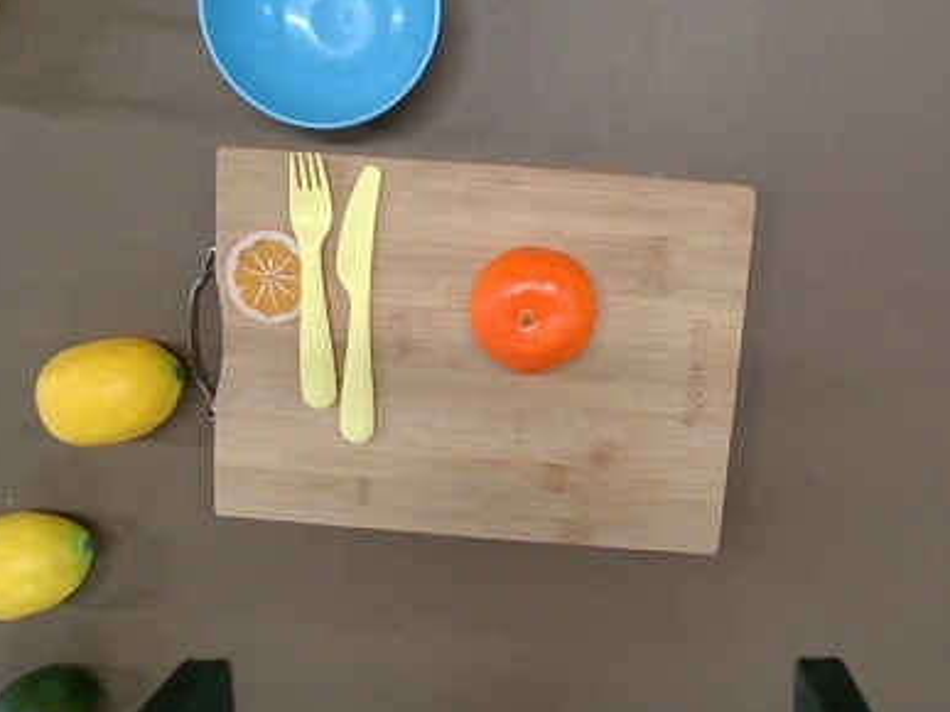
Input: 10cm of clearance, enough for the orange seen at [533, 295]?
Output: Yes.
